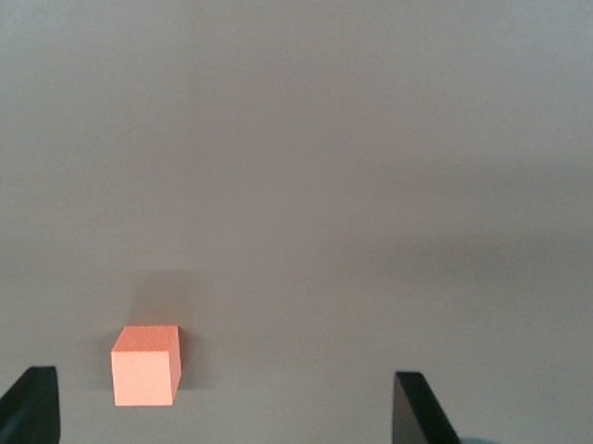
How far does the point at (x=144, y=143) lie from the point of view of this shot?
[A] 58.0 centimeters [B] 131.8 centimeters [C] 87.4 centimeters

A

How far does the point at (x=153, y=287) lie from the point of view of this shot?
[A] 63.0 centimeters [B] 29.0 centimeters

A

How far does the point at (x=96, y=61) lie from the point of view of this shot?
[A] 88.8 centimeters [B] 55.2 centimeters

B

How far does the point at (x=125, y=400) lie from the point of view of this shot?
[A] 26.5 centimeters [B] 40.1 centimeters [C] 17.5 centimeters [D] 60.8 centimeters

D

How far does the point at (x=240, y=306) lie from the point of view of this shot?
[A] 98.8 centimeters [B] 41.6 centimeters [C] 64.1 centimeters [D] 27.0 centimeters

C

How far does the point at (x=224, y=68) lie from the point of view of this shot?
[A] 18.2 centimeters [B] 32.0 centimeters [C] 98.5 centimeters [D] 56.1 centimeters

D

